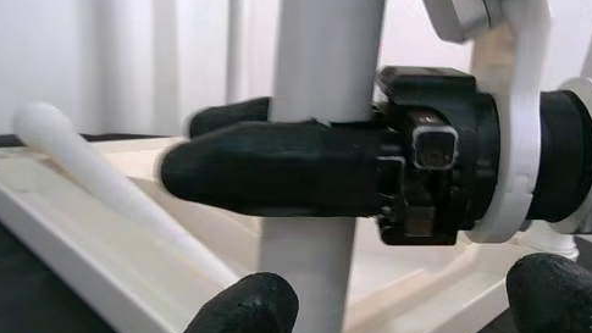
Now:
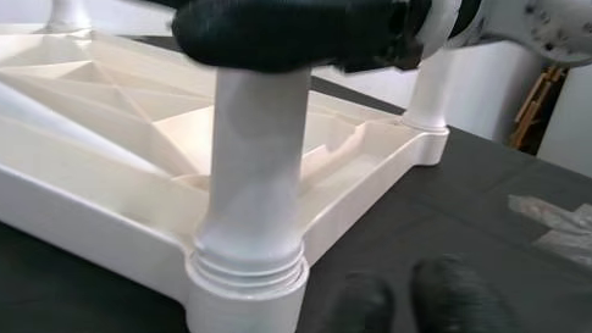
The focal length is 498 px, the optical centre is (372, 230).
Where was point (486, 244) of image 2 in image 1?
out of view
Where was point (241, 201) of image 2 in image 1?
out of view
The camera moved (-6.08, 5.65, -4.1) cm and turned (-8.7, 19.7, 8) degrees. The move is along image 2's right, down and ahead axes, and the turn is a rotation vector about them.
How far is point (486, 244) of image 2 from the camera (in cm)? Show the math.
Match in image 1: out of view, so can't triangulate
Depth by eye ≈ 40.8 cm
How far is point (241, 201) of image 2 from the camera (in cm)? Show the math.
Match in image 1: out of view, so can't triangulate
Depth by eye ≈ 21.0 cm
